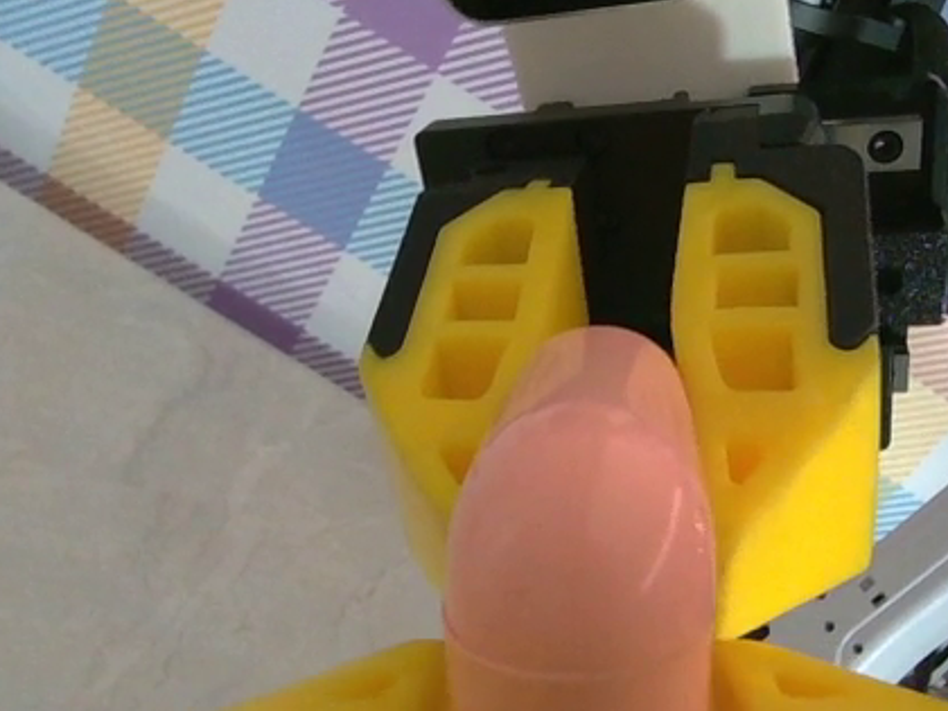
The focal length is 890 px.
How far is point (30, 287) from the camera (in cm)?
62.7
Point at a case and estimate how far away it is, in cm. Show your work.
Position in the image: (585, 599)
Endpoints: (443, 609), (714, 609)
Size in the image = 714 - 443 = 271 px
True size ≈ 2.1 cm
Distance = focal length * true size / size in the image = 890 * 2.1 / 271 = 6.9 cm
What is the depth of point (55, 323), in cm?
61.2
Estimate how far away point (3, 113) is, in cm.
76.7
